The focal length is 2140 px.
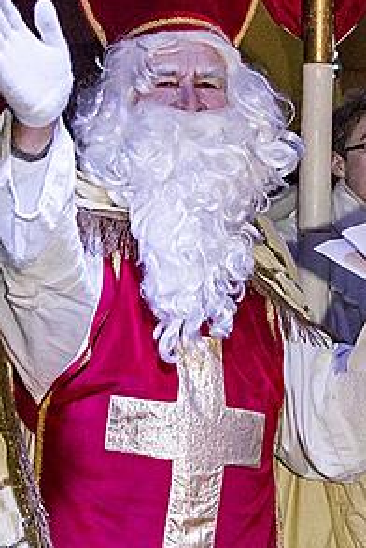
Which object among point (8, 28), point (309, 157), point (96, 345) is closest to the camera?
point (8, 28)

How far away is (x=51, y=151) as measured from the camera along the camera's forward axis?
3.76m

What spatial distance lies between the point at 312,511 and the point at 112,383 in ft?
2.24

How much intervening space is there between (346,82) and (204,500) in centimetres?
1481

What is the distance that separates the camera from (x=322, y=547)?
463cm

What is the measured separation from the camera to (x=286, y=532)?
4.63m

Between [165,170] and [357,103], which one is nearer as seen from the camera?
[165,170]

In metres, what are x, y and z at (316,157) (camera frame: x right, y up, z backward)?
(0.31, 0.27, -4.96)

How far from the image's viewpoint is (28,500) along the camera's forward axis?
13.5 ft

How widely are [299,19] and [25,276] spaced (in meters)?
1.67

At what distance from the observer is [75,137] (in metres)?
4.49

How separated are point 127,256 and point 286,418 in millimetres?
496

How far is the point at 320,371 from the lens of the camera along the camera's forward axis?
4419 mm

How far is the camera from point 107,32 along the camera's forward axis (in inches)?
181

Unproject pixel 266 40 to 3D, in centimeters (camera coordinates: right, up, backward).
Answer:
(63, 178, -1626)

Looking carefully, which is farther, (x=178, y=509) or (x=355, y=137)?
(x=355, y=137)

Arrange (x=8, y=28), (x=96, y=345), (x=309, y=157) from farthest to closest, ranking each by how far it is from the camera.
1. (x=309, y=157)
2. (x=96, y=345)
3. (x=8, y=28)

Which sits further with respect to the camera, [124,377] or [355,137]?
[355,137]

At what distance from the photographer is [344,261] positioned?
13.0 feet

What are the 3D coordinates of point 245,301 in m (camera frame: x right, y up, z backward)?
(0.13, -0.06, -4.41)

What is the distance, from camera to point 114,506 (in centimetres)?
422

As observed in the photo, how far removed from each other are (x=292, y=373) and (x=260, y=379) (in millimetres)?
110

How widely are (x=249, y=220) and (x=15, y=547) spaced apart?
859 mm
